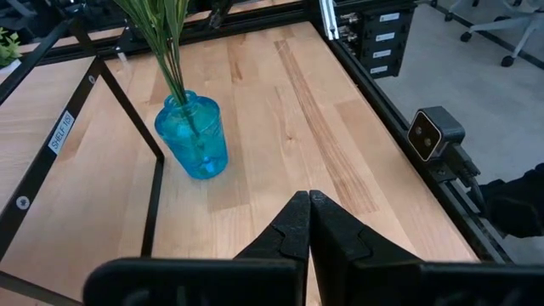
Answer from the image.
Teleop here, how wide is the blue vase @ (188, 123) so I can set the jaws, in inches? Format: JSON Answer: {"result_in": 2.5}
